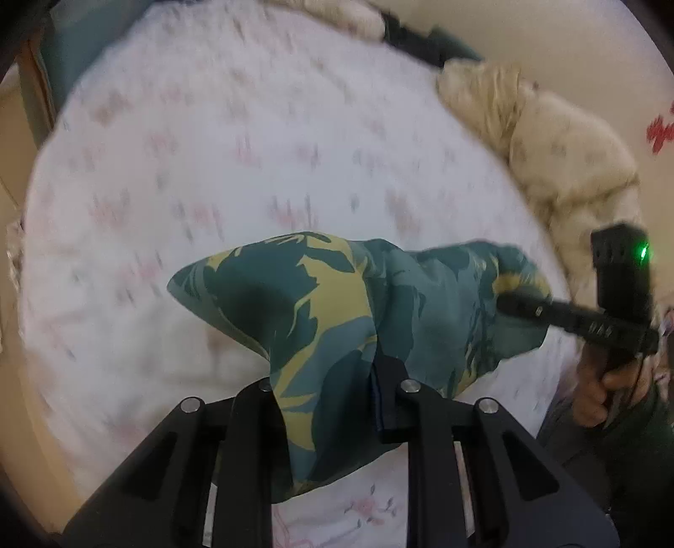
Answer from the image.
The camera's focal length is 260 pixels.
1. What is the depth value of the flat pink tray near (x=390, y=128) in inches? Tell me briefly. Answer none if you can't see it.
none
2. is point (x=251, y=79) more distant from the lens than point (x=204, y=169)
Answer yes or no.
Yes.
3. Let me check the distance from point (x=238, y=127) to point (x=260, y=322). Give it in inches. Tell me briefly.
My estimate is 11.1 inches.
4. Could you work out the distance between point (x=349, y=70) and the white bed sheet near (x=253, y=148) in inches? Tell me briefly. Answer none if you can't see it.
That's roughly 16.0 inches.
